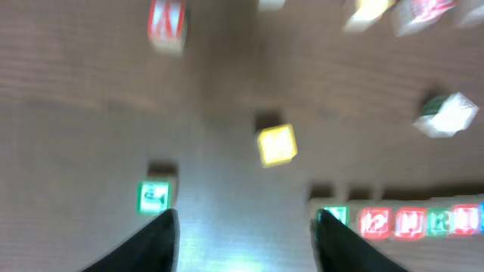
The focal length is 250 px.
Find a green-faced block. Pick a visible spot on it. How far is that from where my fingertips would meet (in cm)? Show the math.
Where the fingertips would meet: pixel (241, 223), depth ≈ 9.5 cm
Green-faced block: pixel (439, 214), depth ≈ 25.4 cm
Forward = object depth − fingertip depth = 25.4 − 9.5 = 15.9 cm
Right of the fingertips ≈ 20.6 cm
Down from the fingertips ≈ 4.9 cm
Total distance = √(forward² + right² + down²) = √(15.9² + 20.6² + 4.9²) = 26.5 cm
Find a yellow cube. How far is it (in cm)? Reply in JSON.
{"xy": [276, 140], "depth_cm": 23.7}
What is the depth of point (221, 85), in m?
0.26
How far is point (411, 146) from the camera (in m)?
0.28
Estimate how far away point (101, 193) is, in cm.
24.8
